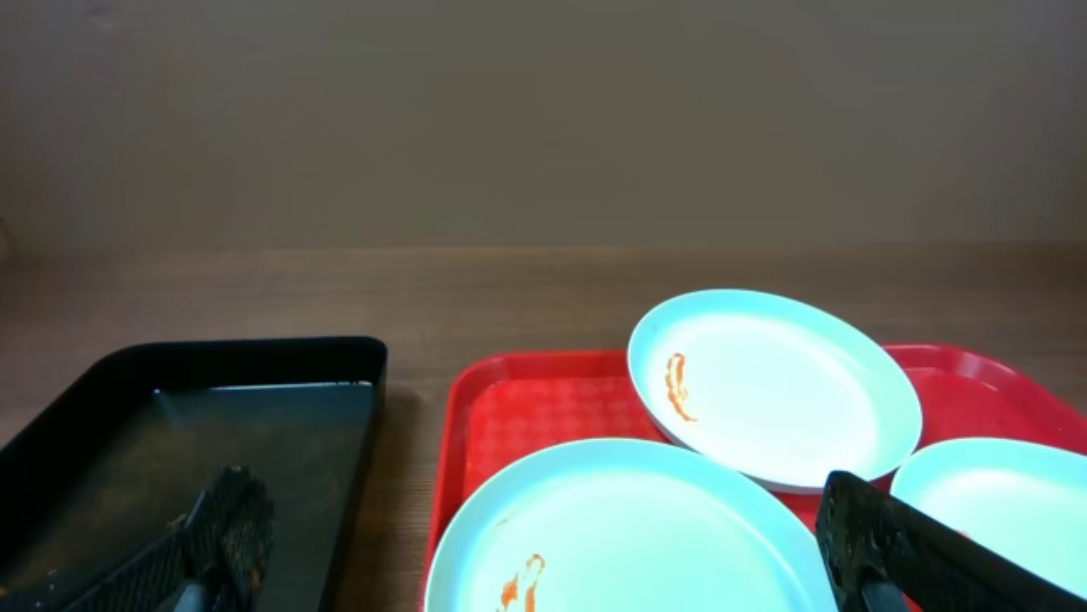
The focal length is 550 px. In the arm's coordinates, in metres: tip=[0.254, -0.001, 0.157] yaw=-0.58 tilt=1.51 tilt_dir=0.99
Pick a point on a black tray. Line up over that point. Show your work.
Black tray: at (182, 408)
Where the gripper would land: below the image
Offset right in the image ~ -0.241 m
Offset up in the image ~ 0.221 m
Image right, in the arm's axes = (cos(yaw), sin(yaw)) = (cos(-0.58), sin(-0.58)) = (0.836, -0.548)
Image up, in the arm's axes = (-sin(yaw), cos(yaw)) = (0.548, 0.836)
Move = offset right * image right + offset up * image up = -0.241 * (0.836, -0.548) + 0.221 * (0.548, 0.836) = (-0.080, 0.317) m
New position = tip + move = (0.254, -0.001) + (-0.080, 0.317) = (0.174, 0.316) m
Length of the move = sqrt((-0.080)**2 + 0.317**2) = 0.327 m
Lined up already (within 0.02 m)? 0.327 >= 0.02, so no
